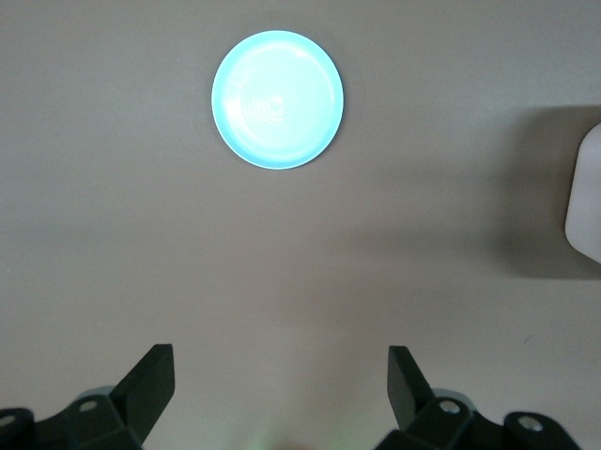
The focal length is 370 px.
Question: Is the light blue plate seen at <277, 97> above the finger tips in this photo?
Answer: yes

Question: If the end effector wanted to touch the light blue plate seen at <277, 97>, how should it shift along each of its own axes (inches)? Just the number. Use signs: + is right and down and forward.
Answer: [-1.1, -8.6, +14.8]

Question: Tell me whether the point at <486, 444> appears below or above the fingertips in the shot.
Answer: below

